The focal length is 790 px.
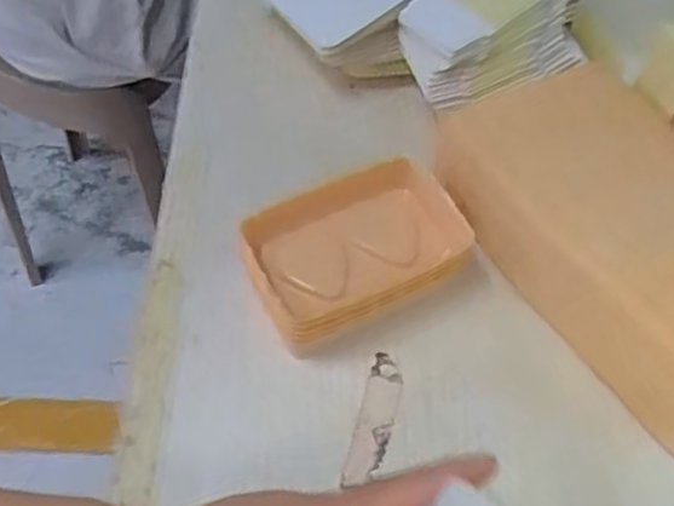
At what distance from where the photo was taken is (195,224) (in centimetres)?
42.4

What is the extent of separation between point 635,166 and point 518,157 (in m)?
0.053

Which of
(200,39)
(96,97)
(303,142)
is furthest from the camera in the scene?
(96,97)

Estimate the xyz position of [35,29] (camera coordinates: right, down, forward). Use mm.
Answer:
(-294, -218, 777)

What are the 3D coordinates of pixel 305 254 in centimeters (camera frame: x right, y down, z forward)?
(-1.6, 0.1, 40.2)

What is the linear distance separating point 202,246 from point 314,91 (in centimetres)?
12.0

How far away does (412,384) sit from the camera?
1.246ft

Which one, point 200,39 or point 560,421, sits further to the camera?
point 200,39

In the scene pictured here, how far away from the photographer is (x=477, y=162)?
382 mm

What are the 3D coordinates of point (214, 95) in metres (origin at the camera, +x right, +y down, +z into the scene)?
(-0.073, -0.095, 0.474)

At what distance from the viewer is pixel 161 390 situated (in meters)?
0.368

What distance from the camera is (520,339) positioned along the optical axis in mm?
379

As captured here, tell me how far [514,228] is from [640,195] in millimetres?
58

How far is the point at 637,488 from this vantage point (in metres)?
0.349

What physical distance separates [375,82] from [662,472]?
0.876ft

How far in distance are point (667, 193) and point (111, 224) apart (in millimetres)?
1063

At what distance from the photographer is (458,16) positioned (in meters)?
0.456

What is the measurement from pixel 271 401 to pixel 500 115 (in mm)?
176

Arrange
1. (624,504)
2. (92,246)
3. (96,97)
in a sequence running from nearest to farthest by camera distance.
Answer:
(624,504), (96,97), (92,246)

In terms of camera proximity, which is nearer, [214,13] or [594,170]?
[594,170]

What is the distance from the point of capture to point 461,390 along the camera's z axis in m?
0.377

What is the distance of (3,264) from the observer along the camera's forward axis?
1.245 meters
